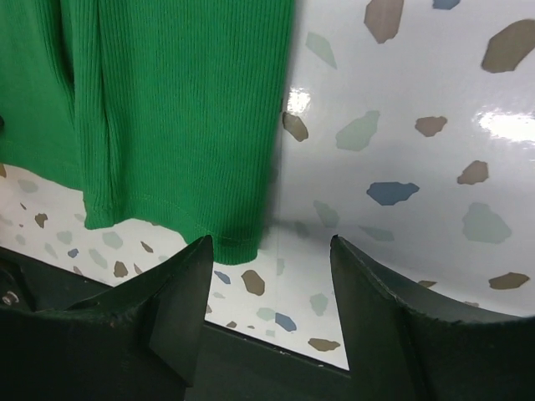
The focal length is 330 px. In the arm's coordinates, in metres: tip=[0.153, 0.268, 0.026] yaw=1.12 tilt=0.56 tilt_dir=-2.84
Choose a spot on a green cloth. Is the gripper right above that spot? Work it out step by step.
Green cloth: at (140, 104)
Where the gripper would land: (285, 226)
Error right in the picture ≈ -0.069 m
Error up in the picture ≈ 0.056 m
Picture right, in the arm's axes = (cos(yaw), sin(yaw)) = (cos(1.12), sin(1.12)) = (0.436, 0.900)
Picture up, in the arm's axes = (-sin(yaw), cos(yaw)) = (-0.900, 0.436)
Move = error right × picture right + error up × picture up = -0.069 × (0.436, 0.900) + 0.056 × (-0.900, 0.436) = (-0.080, -0.038) m
Goal = tip + move = (0.153, 0.268) + (-0.080, -0.038) = (0.073, 0.230) m
Distance to move = √((-0.080)² + (-0.038)²) = 0.089 m
Lined up (within 0.02 m)? 0.089 ≥ 0.02, so no
